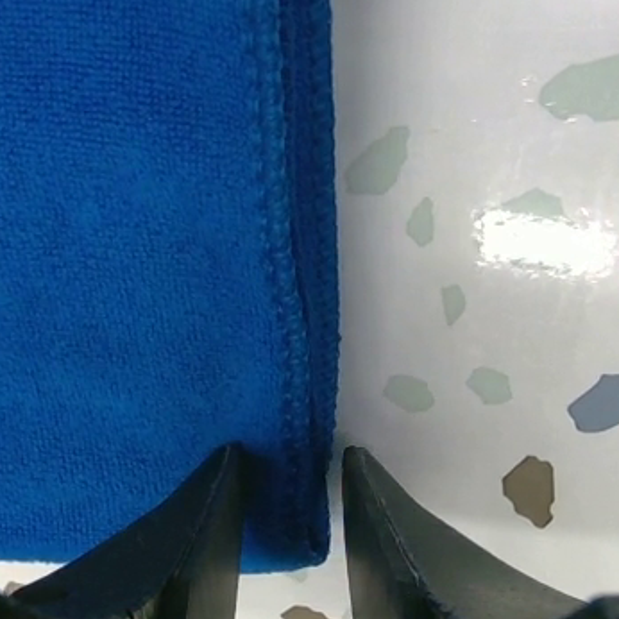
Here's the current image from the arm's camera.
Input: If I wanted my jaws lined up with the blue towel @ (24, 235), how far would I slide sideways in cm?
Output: left 4.8
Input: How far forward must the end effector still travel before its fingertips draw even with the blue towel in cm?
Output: 1.9
